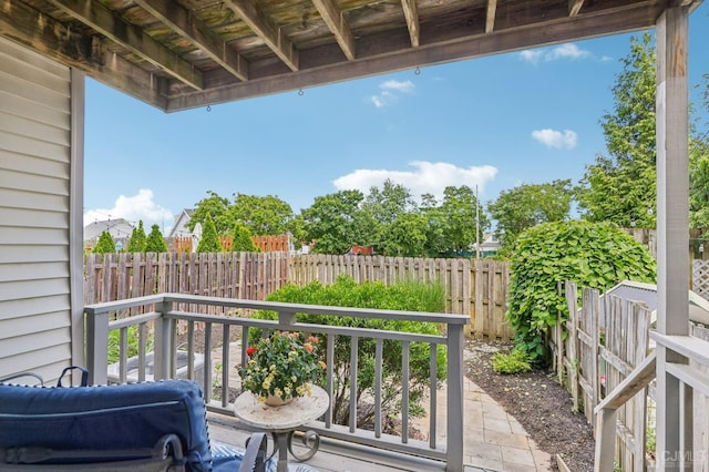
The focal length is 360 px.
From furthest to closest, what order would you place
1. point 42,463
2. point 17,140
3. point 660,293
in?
point 17,140 → point 660,293 → point 42,463

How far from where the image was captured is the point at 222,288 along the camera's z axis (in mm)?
6020

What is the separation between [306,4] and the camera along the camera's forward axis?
5.80ft

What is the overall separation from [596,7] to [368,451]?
8.10 ft

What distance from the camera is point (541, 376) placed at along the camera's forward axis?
12.7 ft

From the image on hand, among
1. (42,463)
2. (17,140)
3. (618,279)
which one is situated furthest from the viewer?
(618,279)

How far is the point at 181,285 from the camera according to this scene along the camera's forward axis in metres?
5.33

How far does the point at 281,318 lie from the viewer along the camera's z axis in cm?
223

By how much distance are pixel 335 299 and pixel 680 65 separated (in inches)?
99.1

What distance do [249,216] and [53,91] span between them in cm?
1494

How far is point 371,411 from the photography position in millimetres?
2926

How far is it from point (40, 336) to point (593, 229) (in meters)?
4.85

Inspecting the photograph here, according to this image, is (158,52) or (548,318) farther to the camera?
(548,318)

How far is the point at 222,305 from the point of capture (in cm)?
236

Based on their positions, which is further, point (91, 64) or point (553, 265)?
point (553, 265)

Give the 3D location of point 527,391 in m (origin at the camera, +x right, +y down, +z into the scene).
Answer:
(1.68, 1.51, 3.51)

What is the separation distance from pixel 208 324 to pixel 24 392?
4.92 ft

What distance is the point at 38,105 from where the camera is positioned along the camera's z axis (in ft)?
6.21

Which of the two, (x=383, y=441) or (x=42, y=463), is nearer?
(x=42, y=463)

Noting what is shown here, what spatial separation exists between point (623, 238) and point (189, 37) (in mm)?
4431

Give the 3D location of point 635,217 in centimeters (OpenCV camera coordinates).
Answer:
(801, -52, 1034)

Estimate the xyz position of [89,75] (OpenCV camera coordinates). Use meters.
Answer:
(-1.56, -0.94, 2.12)

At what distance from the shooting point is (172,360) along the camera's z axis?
2588mm
